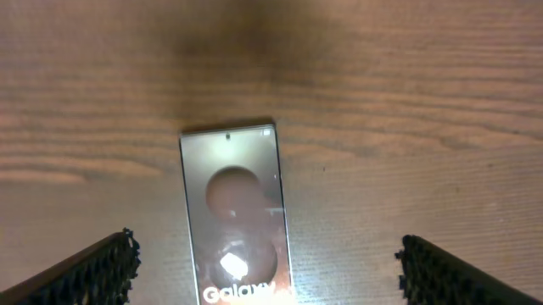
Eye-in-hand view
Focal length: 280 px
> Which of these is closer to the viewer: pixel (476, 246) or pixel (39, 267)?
That's pixel (39, 267).
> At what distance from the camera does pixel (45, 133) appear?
I'd estimate 0.208 m.
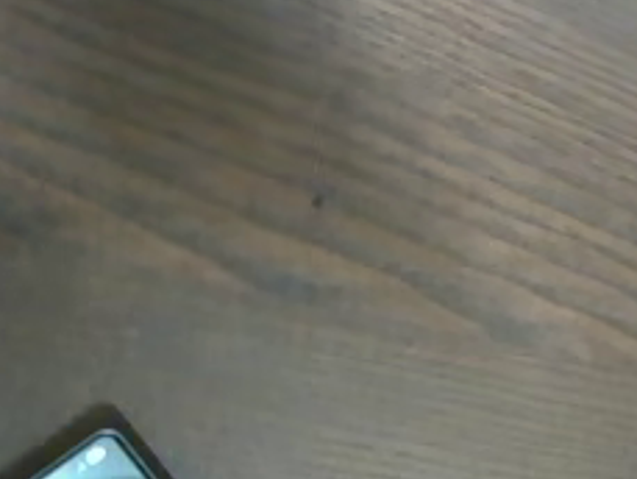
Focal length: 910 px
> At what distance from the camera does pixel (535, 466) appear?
I'd estimate 0.310 m.
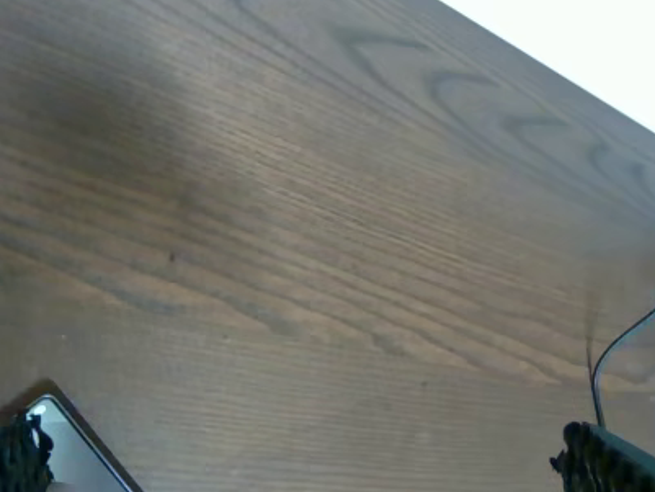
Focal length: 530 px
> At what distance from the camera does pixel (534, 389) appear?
I'd estimate 0.453 m.
